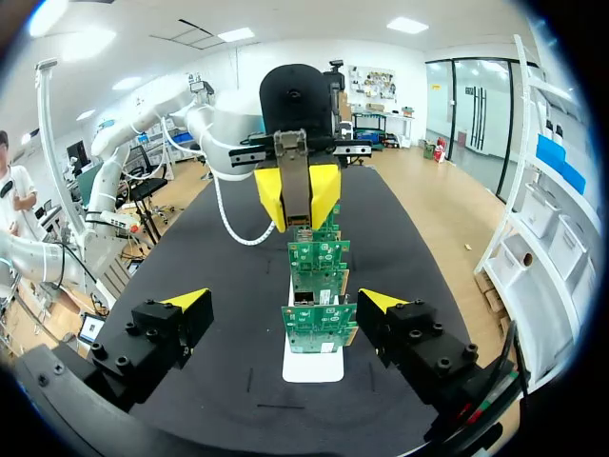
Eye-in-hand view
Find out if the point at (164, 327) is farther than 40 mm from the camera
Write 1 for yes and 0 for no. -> 1
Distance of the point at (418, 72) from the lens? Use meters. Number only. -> 2.704
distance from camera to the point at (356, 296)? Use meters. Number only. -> 0.306
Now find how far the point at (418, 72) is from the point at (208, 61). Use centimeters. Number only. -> 432.1
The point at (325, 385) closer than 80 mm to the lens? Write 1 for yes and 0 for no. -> 0
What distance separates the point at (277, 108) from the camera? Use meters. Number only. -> 0.165
